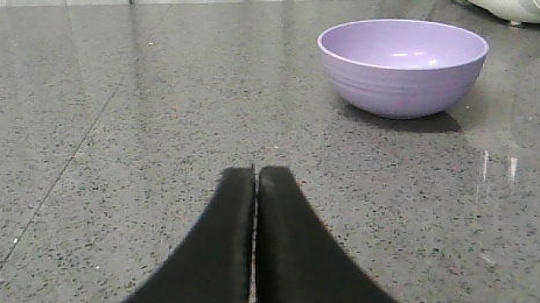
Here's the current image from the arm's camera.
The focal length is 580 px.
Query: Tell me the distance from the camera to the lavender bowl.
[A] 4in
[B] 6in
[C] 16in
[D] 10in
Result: [C]
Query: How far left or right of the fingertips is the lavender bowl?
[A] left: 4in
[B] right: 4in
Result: [B]
